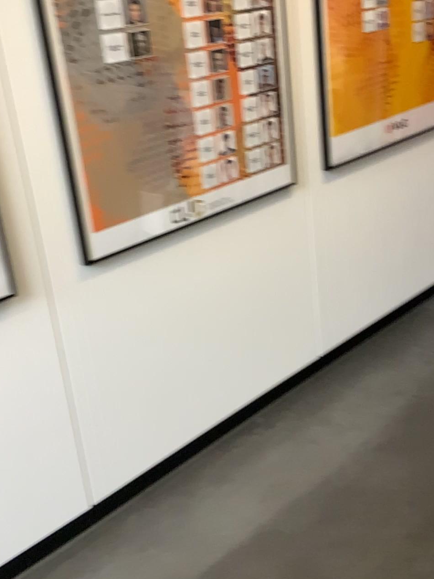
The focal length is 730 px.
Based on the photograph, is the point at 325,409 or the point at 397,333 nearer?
the point at 325,409

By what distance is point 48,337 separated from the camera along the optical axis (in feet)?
6.83

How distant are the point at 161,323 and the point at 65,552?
2.42 feet

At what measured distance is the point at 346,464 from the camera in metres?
2.51

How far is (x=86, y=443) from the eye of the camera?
7.46 ft

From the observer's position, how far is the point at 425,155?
327 cm

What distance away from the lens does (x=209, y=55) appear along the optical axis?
87.7 inches

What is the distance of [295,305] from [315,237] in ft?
0.92

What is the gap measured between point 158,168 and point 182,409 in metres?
0.85

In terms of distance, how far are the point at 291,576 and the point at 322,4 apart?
187cm

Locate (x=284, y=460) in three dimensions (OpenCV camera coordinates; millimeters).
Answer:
(233, 583, 2563)

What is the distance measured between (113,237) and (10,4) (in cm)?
70

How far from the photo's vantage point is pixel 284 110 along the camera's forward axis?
2548 mm

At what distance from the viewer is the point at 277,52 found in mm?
2448

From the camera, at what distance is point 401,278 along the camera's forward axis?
3.36 meters

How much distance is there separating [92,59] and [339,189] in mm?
1279

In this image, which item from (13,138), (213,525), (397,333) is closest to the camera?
(13,138)

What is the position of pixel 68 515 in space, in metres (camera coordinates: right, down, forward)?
(-0.45, 0.68, 2.28)

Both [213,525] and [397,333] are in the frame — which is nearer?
[213,525]

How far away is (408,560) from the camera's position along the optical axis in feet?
6.87

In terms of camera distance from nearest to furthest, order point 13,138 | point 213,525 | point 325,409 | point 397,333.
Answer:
point 13,138, point 213,525, point 325,409, point 397,333

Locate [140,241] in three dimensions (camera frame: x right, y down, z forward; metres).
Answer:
(-0.23, -0.15, 2.23)
